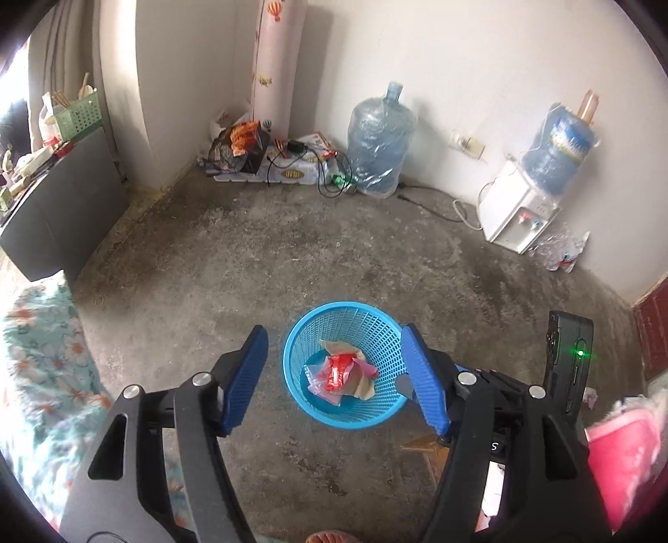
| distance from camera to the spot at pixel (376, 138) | 90.9 centimeters |
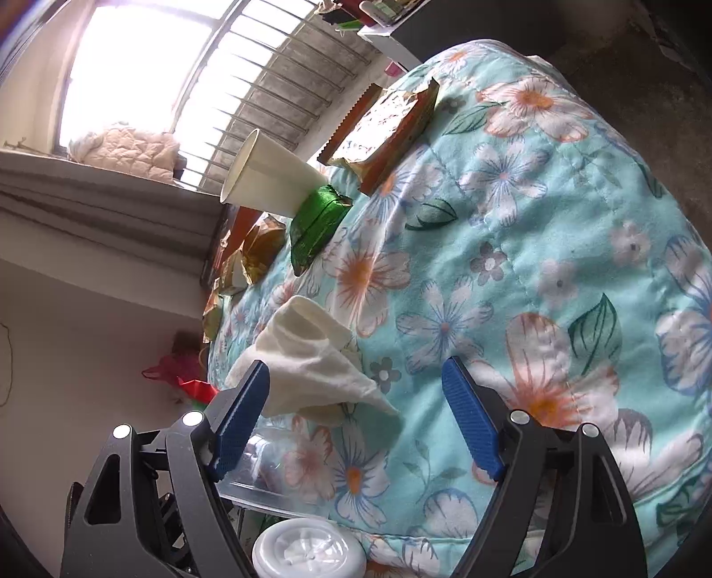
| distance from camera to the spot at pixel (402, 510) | 9.5 centimeters |
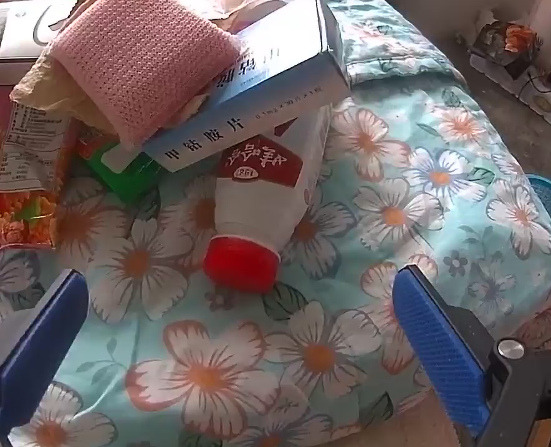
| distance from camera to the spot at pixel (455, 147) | 30.4 centimeters |
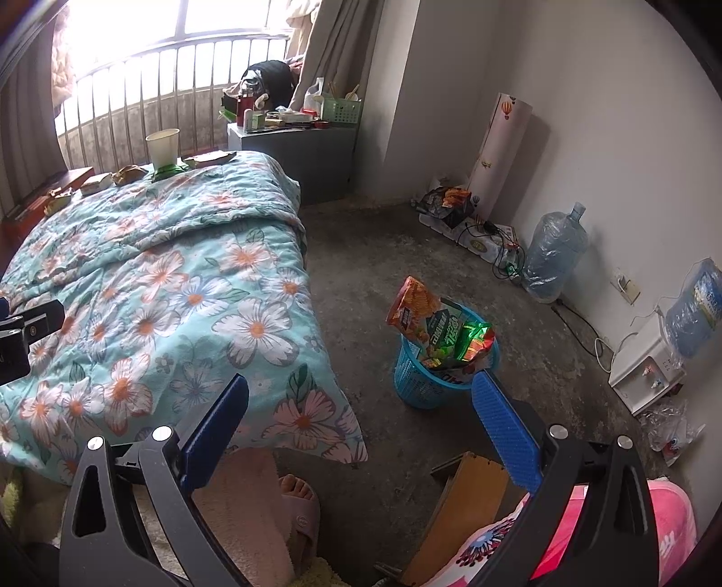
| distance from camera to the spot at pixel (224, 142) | 195.7 centimeters |
